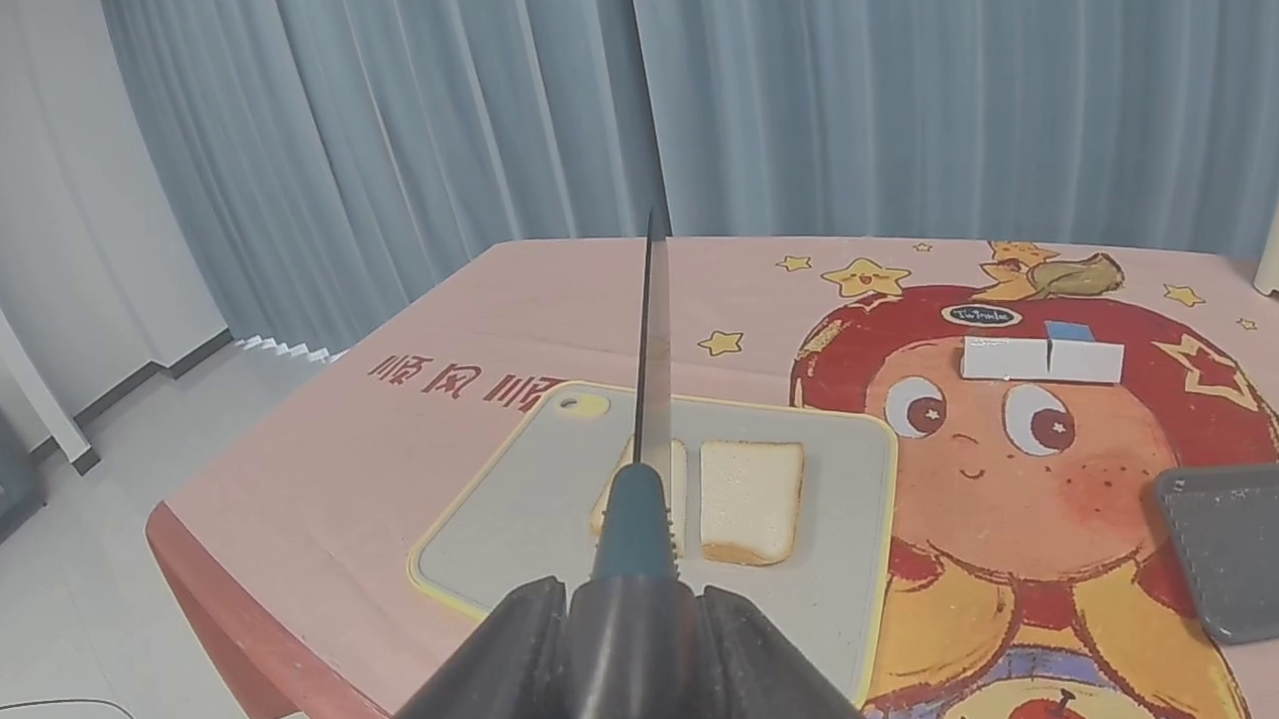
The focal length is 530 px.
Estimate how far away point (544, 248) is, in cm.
72.1
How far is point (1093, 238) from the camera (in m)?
0.816
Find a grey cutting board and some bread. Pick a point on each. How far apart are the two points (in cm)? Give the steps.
Grey cutting board: pixel (517, 525), depth ~ 29.8 cm
Bread: pixel (753, 482), depth ~ 28.2 cm
Offset across the image ~ 13.9 cm
Depth offset = 29.8 - 28.2 = 1.6 cm
Distance = sqrt(offset across the image**2 + depth offset**2) = sqrt(13.9**2 + 1.6**2) = 14.0 cm
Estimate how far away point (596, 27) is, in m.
0.988
